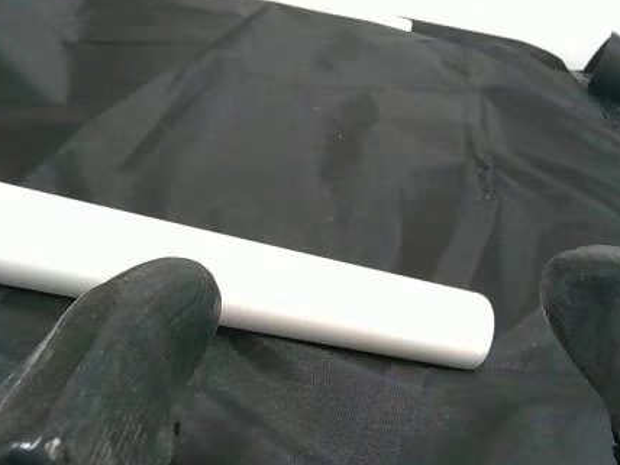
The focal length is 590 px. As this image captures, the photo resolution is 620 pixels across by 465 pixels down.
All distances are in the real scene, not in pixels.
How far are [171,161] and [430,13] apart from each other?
52.0cm

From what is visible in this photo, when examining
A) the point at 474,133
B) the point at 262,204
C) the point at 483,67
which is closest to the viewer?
the point at 262,204

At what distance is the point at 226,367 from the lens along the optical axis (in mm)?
172

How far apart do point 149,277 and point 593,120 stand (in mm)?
466

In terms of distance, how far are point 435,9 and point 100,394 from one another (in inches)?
27.70

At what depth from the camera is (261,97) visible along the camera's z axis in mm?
345

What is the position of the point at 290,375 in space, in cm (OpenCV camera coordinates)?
(-0.6, 4.2, 17.4)

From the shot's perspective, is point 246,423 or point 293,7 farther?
point 293,7

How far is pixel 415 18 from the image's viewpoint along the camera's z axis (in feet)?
2.267

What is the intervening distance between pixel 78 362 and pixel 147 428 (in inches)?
0.55

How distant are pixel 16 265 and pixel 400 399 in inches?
4.57

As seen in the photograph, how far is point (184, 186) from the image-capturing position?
10.08 inches

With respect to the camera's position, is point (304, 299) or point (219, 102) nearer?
point (304, 299)

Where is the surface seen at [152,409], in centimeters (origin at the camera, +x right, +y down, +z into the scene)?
(-2.0, 2.2, 7.5)

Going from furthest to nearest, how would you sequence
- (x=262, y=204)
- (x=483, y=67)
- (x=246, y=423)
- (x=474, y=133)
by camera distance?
1. (x=483, y=67)
2. (x=474, y=133)
3. (x=262, y=204)
4. (x=246, y=423)

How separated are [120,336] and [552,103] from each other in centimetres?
45.8

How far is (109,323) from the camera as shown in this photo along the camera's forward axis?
0.071 meters

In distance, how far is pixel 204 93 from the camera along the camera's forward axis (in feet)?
1.084

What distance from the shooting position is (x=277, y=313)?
17.2 centimetres

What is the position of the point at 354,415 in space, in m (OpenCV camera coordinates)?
(0.013, 0.053, 0.170)

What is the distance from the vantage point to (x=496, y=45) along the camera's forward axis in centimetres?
62.4

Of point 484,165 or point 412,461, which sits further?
point 484,165

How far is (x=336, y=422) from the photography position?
0.545 feet
